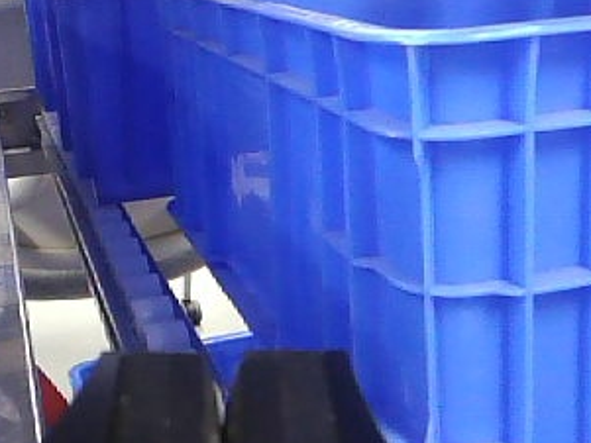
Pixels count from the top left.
[INFO] distant one of pixel x=214, y=63, the large blue box located at x=523, y=222: pixel x=214, y=63
[INFO] pixel x=352, y=246 or pixel x=169, y=34 in front: pixel x=352, y=246
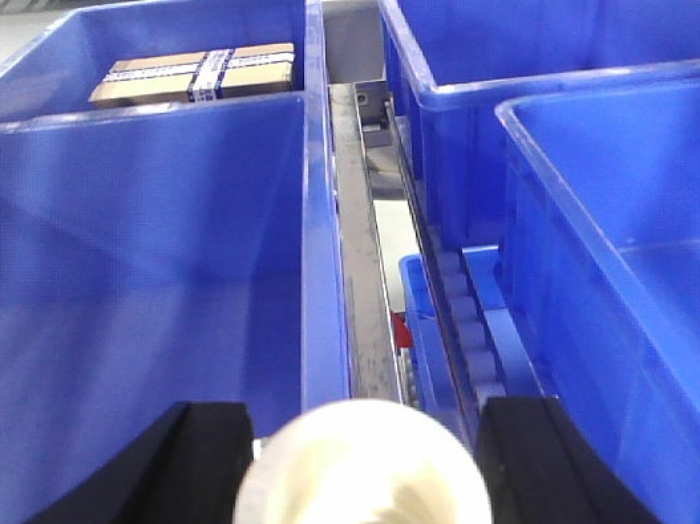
[INFO] distant one of the strapped cardboard pack located at x=198, y=73, pixel x=21, y=80: strapped cardboard pack located at x=198, y=73
[INFO] the white valve located at x=363, y=503 or the roller track located at x=456, y=299 in front: white valve
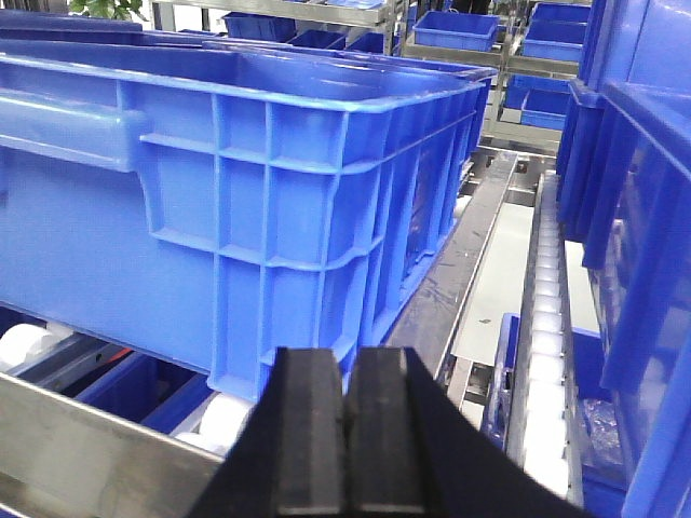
[INFO] distant one of the ribbed blue crate located at x=239, y=194, pixel x=585, y=96: pixel x=585, y=96
[INFO] pixel x=422, y=403 or pixel x=99, y=360 in front: pixel x=422, y=403
